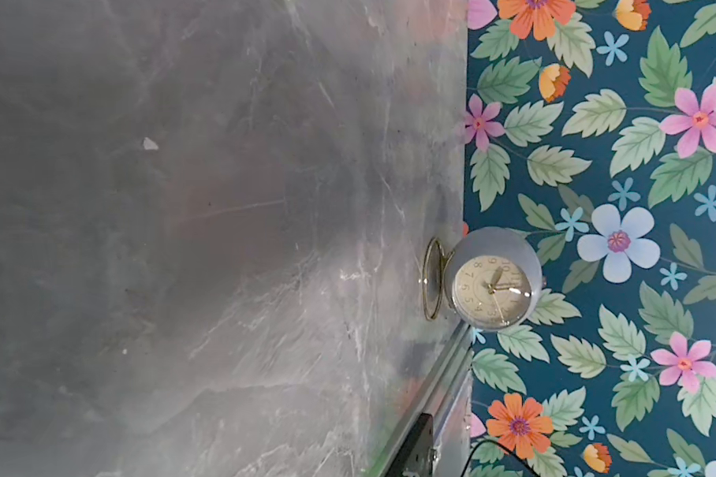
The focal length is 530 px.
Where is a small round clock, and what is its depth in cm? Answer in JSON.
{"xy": [485, 277], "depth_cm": 47.0}
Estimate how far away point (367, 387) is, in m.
0.356
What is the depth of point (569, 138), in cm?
61.3
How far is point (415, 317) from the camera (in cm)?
45.7
